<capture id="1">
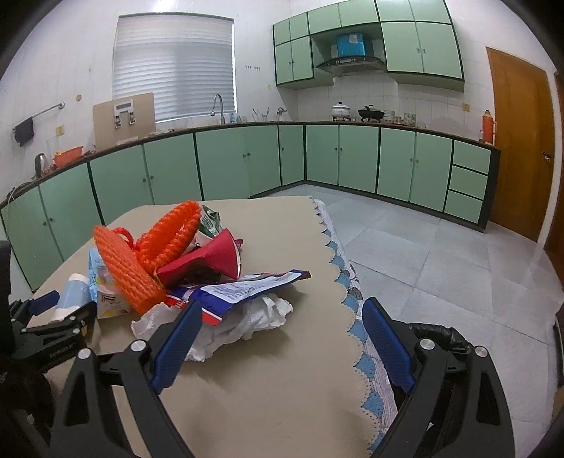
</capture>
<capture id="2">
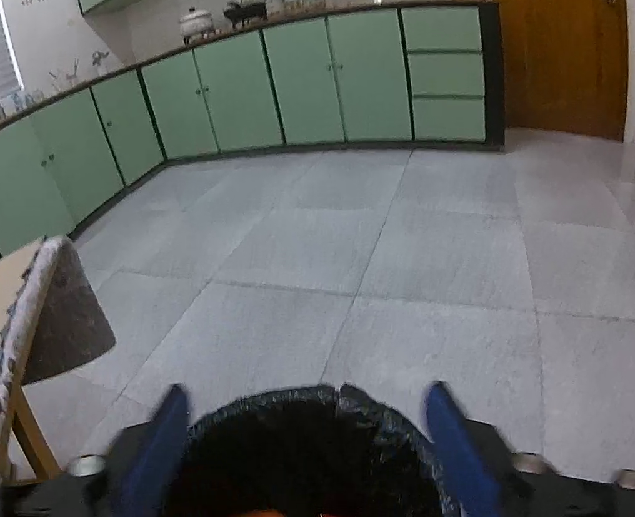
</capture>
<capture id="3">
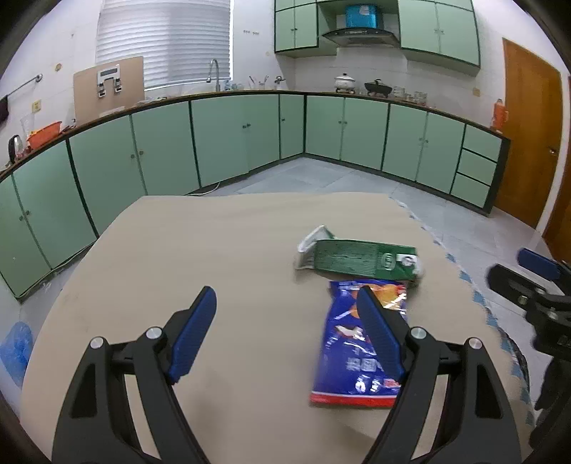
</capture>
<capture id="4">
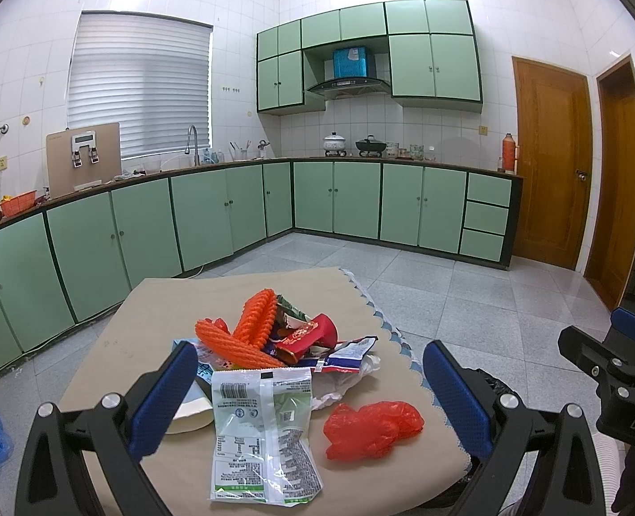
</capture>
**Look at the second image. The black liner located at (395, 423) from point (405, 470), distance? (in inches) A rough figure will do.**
2

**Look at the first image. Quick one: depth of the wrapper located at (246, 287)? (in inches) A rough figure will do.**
6

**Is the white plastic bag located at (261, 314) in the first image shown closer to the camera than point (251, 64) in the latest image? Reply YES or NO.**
YES

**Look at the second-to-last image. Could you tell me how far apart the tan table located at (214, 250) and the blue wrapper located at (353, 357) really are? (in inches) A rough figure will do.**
8

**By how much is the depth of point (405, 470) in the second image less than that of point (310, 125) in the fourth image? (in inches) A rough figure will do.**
103

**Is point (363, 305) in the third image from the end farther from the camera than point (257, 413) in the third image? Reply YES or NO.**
YES

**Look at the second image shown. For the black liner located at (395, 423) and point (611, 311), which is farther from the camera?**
point (611, 311)

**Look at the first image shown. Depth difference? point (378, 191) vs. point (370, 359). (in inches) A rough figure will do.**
74

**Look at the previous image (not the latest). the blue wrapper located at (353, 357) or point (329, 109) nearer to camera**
blue wrapper located at (353, 357)

